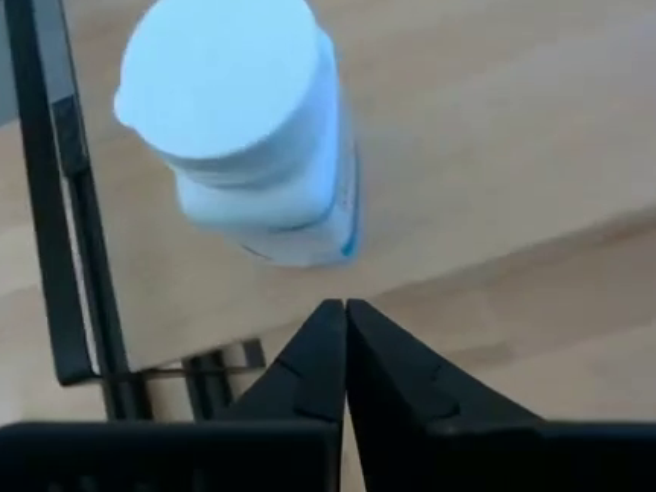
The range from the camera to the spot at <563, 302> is 11.2 in.
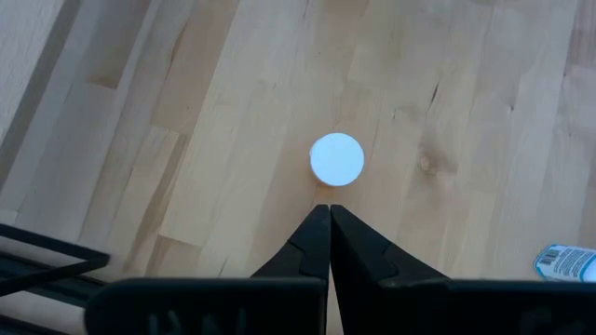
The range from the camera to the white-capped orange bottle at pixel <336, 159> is 9.9 in.
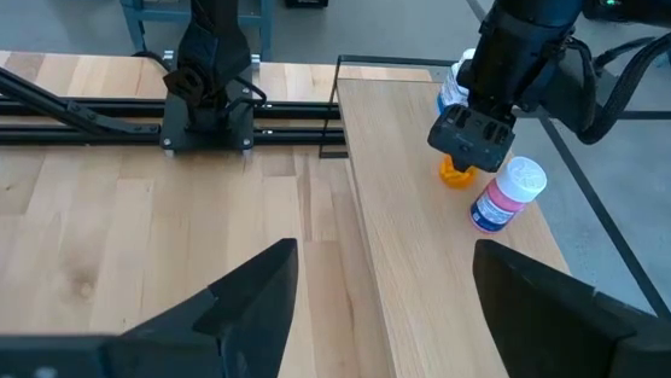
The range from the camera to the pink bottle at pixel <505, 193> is 13.4 in.
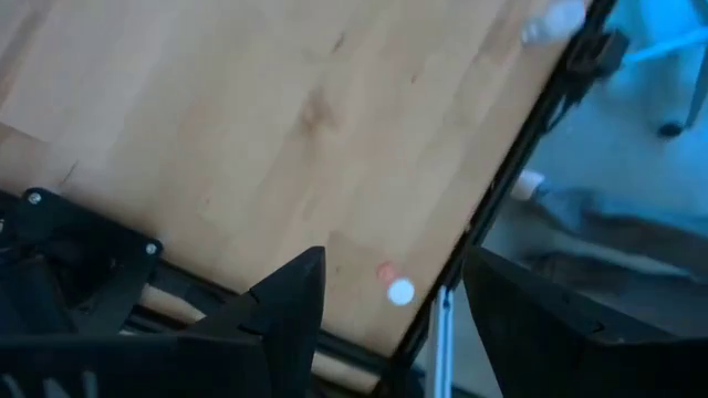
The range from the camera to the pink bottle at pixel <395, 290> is 14.4 in.
